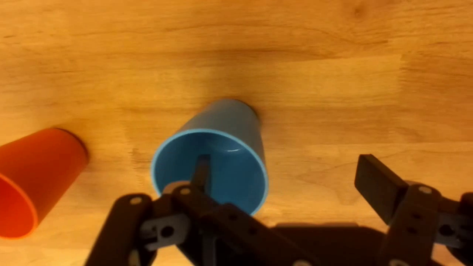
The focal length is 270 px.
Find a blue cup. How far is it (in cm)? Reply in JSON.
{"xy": [242, 172], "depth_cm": 22.7}
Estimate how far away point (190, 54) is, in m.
0.228
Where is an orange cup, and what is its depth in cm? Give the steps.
Pixel: (43, 159)
Opposite edges: (43, 129), (43, 218)
Size in pixels = 218 - 129 = 89 px
True size ≈ 8.5 cm
Depth = focal length · true size / size in pixels = 270 · 8.5 / 89 = 25.8 cm
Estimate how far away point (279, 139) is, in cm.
25.0
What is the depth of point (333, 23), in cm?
20.5
